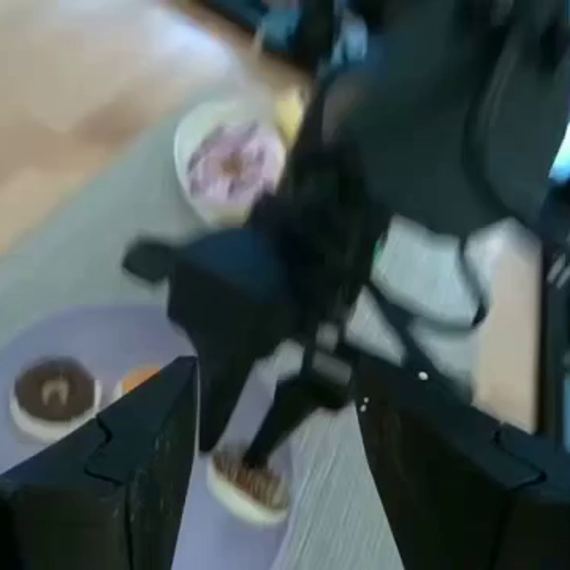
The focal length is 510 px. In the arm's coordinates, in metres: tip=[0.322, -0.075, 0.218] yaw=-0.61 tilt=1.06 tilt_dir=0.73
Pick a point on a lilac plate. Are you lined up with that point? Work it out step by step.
Lilac plate: pixel (121, 338)
Where the gripper would land if lowered vertically: (78, 562)
Gap right in the picture ~ 0.003 m
Gap up in the picture ~ 0.130 m
Picture right, in the arm's axes = (cos(yaw), sin(yaw)) = (cos(-0.61), sin(-0.61)) = (0.820, -0.573)
Picture up, in the arm's axes = (-sin(yaw), cos(yaw)) = (0.573, 0.820)
Move = gap right * picture right + gap up * picture up = 0.003 * (0.820, -0.573) + 0.130 * (0.573, 0.820) = (0.077, 0.105) m
New position = tip + move = (0.322, -0.075) + (0.077, 0.105) = (0.399, 0.030) m
Length of the move = sqrt(0.077**2 + 0.105**2) = 0.130 m
Lined up (within 0.02 m)? 0.130 >= 0.02, so no
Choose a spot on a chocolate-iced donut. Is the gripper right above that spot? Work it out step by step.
Chocolate-iced donut: pixel (57, 393)
Where the gripper would land if lowered vertically: (78, 562)
Gap right in the picture ~ -0.028 m
Gap up in the picture ~ 0.083 m
Picture right, in the arm's axes = (cos(yaw), sin(yaw)) = (cos(-0.61), sin(-0.61)) = (0.820, -0.573)
Picture up, in the arm's axes = (-sin(yaw), cos(yaw)) = (0.573, 0.820)
Move = gap right * picture right + gap up * picture up = -0.028 * (0.820, -0.573) + 0.083 * (0.573, 0.820) = (0.025, 0.084) m
New position = tip + move = (0.322, -0.075) + (0.025, 0.084) = (0.347, 0.009) m
Length of the move = sqrt(0.025**2 + 0.084**2) = 0.088 m
Lined up (within 0.02 m)? 0.088 >= 0.02, so no
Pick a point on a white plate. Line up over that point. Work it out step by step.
White plate: pixel (233, 111)
Where the gripper would land if lowered vertically: (78, 562)
Gap right in the picture ~ 0.079 m
Gap up in the picture ~ 0.403 m
Picture right, in the arm's axes = (cos(yaw), sin(yaw)) = (cos(-0.61), sin(-0.61)) = (0.820, -0.573)
Picture up, in the arm's axes = (-sin(yaw), cos(yaw)) = (0.573, 0.820)
Move = gap right * picture right + gap up * picture up = 0.079 * (0.820, -0.573) + 0.403 * (0.573, 0.820) = (0.296, 0.285) m
New position = tip + move = (0.322, -0.075) + (0.296, 0.285) = (0.618, 0.210) m
Length of the move = sqrt(0.296**2 + 0.285**2) = 0.411 m
Lined up before moving (within 0.02 m)? 0.411 >= 0.02, so no
